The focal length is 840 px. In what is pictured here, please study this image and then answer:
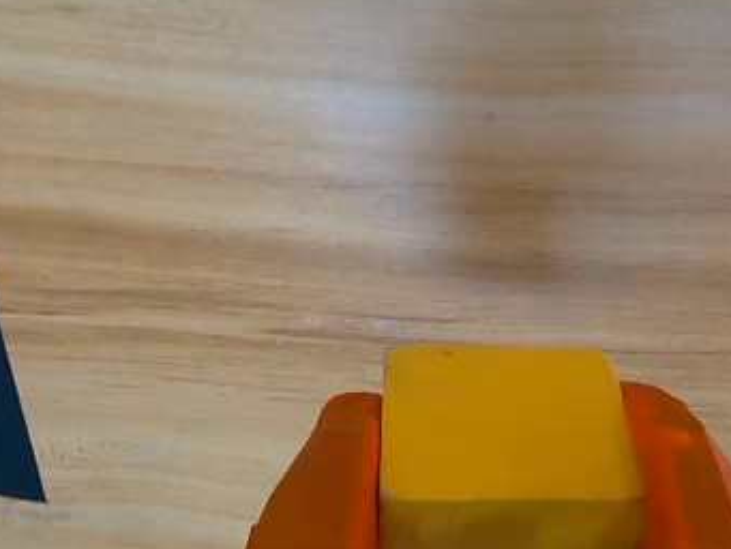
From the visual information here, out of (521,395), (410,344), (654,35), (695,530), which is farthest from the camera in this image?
(410,344)

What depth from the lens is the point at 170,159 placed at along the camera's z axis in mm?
209

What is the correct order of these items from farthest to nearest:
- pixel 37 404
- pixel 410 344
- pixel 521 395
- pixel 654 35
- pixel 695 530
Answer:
pixel 37 404 > pixel 410 344 > pixel 654 35 > pixel 521 395 > pixel 695 530

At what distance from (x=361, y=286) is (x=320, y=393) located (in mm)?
36

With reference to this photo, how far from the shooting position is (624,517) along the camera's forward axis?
0.115 metres

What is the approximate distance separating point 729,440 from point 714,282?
4.9 cm

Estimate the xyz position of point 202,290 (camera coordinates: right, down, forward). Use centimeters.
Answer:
(-4.1, 0.5, 22.4)

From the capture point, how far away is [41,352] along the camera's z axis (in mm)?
241

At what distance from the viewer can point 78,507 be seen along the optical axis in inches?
10.46

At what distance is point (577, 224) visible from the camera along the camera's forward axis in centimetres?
19.8

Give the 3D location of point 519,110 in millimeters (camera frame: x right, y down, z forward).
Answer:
(35, -36, 190)

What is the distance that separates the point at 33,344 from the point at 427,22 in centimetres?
13.8

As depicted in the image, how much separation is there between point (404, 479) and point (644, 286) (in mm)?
108

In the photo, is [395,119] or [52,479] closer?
[395,119]

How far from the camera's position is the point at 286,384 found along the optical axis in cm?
23.3

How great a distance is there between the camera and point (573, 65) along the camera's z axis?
18.3 centimetres

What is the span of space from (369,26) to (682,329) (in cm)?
10.4

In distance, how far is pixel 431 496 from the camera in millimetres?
117

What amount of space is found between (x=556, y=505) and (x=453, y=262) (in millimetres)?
100

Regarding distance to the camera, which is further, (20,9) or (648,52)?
(20,9)

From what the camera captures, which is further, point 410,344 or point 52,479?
point 52,479

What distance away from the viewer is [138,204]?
0.709ft

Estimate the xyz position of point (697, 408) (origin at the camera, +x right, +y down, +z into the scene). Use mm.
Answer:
(89, 35, 214)
